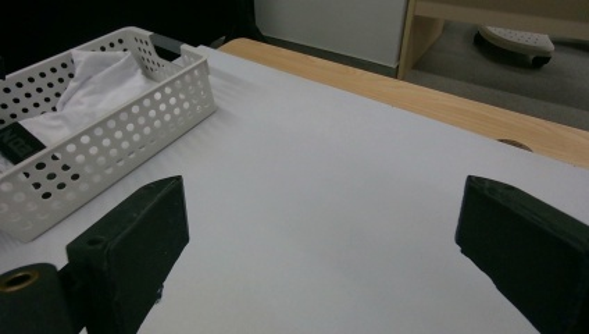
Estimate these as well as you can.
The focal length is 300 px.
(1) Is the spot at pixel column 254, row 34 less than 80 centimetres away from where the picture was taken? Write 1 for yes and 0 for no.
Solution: 0
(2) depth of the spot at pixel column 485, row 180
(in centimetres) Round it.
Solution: 9 centimetres
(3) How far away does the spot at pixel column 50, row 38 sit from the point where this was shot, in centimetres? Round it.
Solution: 89 centimetres
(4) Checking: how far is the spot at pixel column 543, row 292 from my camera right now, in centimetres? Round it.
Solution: 7 centimetres
